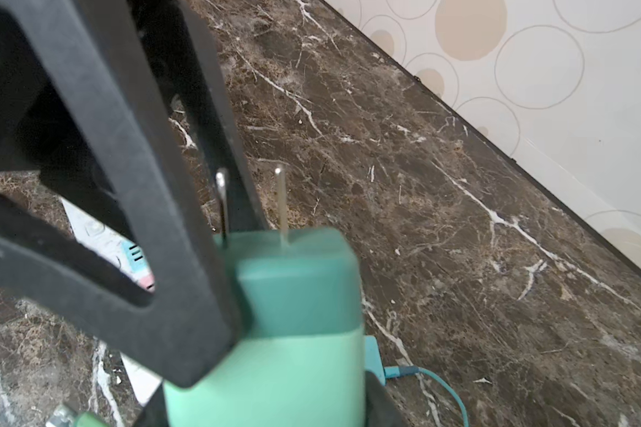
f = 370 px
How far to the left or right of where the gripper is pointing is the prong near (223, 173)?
Left: 1.3 cm
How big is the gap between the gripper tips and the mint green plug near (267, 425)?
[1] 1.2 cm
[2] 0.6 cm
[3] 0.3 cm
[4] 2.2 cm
4
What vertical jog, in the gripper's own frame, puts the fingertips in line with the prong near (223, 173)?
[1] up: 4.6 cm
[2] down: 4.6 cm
1
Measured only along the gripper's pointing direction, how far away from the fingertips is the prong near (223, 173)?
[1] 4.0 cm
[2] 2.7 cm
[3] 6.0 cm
2
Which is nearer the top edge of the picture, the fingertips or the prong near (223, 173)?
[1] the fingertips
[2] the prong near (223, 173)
2
